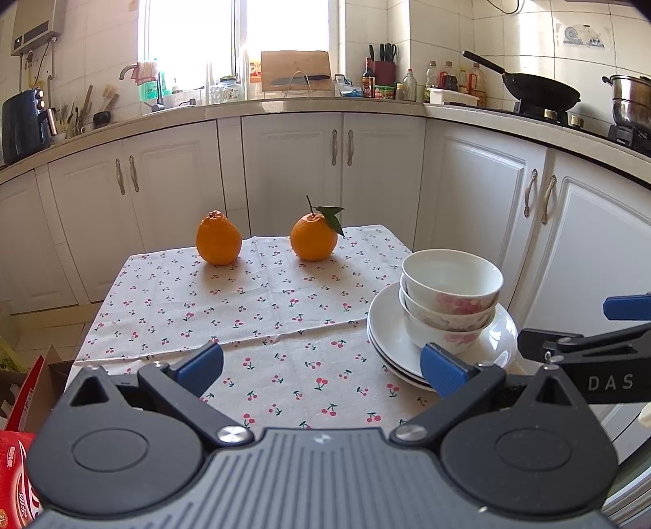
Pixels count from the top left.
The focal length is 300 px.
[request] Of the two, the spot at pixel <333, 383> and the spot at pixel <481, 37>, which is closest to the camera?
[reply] Between the spot at pixel <333, 383> and the spot at pixel <481, 37>, the one more in the foreground is the spot at pixel <333, 383>.
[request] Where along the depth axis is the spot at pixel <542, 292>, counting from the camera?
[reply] The spot at pixel <542, 292> appears at a camera distance of 28.4 inches.
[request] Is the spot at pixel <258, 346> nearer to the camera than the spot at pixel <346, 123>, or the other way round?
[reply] Of the two, the spot at pixel <346, 123> and the spot at pixel <258, 346>, the one nearest the camera is the spot at pixel <258, 346>.
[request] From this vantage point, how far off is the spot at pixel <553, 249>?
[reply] The spot at pixel <553, 249> is at a depth of 26.2 inches.
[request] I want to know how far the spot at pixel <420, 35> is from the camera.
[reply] The spot at pixel <420, 35> appears at a camera distance of 43.9 inches.
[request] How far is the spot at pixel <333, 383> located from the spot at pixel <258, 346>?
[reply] Taking depth into account, the spot at pixel <333, 383> and the spot at pixel <258, 346> are 4.1 inches apart.
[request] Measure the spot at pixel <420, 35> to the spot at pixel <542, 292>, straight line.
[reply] The actual distance between the spot at pixel <420, 35> and the spot at pixel <542, 292> is close to 52.0 inches.
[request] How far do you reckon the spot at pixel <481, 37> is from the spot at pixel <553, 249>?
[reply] Taking depth into account, the spot at pixel <481, 37> and the spot at pixel <553, 249> are 52.9 inches apart.
